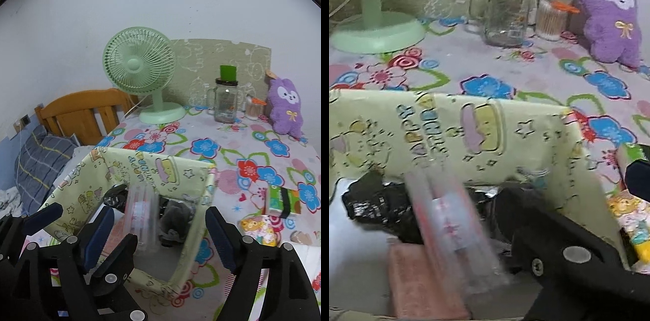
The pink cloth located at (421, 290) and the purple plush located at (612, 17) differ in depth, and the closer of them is the pink cloth.
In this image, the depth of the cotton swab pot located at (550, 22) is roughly 56 centimeters.
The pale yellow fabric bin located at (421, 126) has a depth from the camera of 21 centimeters.
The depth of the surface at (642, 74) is 55 centimeters.
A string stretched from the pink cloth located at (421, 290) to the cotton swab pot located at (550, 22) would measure 55 centimeters.
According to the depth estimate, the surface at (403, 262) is 17 centimeters from the camera.
